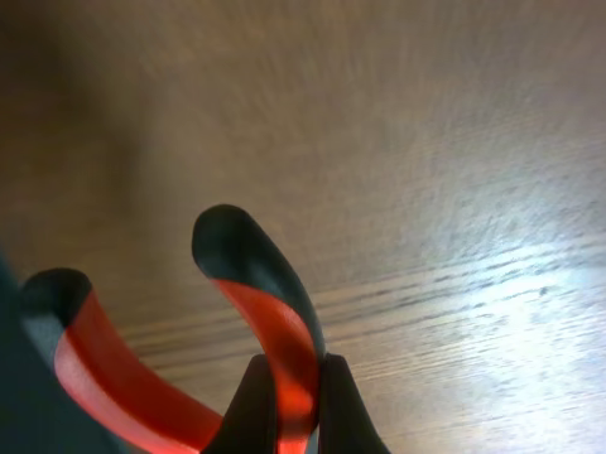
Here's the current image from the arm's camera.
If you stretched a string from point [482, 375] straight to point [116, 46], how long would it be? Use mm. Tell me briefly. Around 224 millimetres.
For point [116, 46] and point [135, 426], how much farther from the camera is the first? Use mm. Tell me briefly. Estimated 65 millimetres.
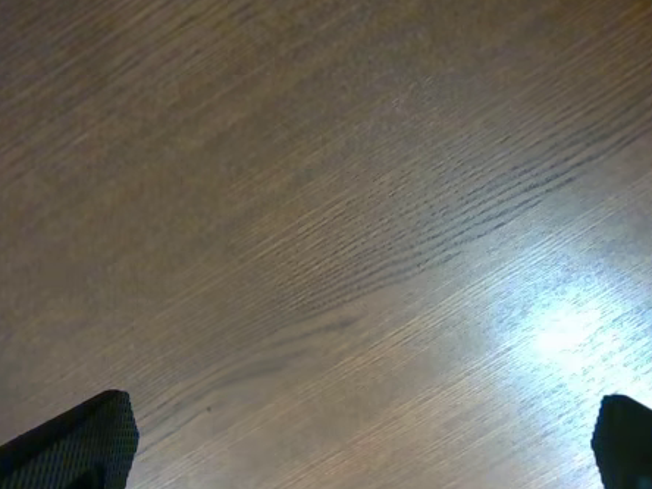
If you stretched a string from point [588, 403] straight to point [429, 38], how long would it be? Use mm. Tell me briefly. Around 264 millimetres.
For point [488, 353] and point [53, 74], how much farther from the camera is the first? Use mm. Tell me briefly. Estimated 53 millimetres.
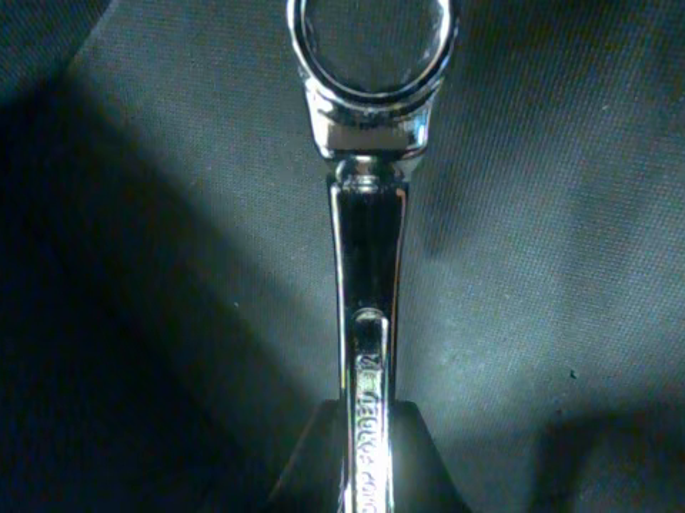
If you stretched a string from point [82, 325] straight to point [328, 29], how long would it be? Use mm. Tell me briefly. Around 115 millimetres.
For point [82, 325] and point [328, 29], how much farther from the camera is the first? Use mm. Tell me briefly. Estimated 53 millimetres.
